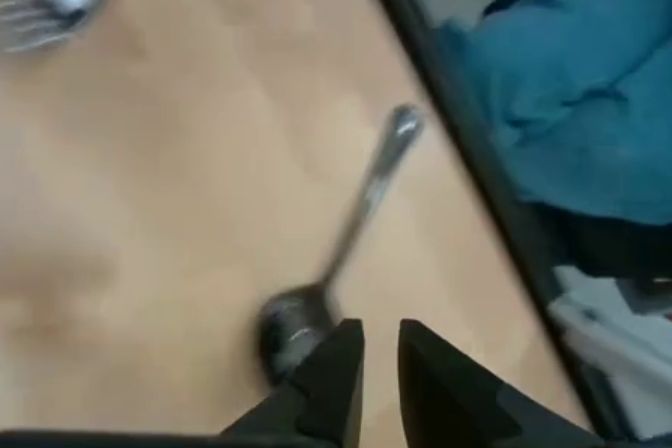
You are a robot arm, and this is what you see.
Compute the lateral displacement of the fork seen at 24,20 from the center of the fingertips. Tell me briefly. Around 14.5 cm left.
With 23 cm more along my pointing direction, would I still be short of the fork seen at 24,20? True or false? false
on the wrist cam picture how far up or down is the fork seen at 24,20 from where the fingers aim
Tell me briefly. Just 8.0 cm up.
